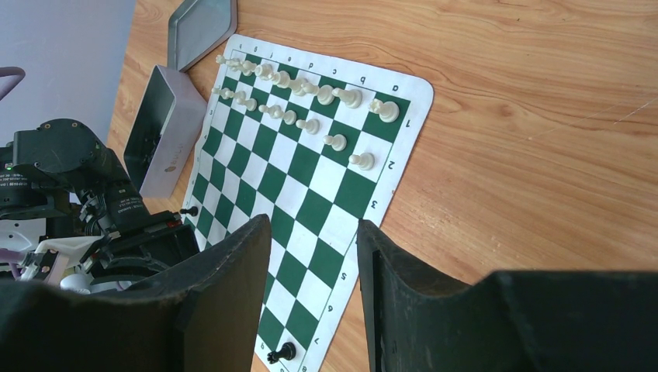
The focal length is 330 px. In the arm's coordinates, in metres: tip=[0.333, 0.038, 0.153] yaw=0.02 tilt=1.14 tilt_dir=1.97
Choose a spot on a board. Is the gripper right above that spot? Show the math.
Board: pixel (268, 170)
Spot straight below the gripper: (433, 224)
Error right in the picture ~ -0.198 m
Error up in the picture ~ 0.065 m
Picture right, in the arm's axes = (cos(yaw), sin(yaw)) = (cos(0.02), sin(0.02)) = (1.000, 0.020)
Picture up, in the arm's axes = (-sin(yaw), cos(yaw)) = (-0.020, 1.000)
Move = error right * picture right + error up * picture up = -0.198 * (1.000, 0.020) + 0.065 * (-0.020, 1.000) = (-0.199, 0.061) m
New position = tip + move = (0.333, 0.038) + (-0.199, 0.061) = (0.134, 0.099) m
Length of the move = sqrt((-0.199)**2 + 0.061**2) = 0.208 m
Lined up (within 0.02 m)? 0.208 >= 0.02, so no
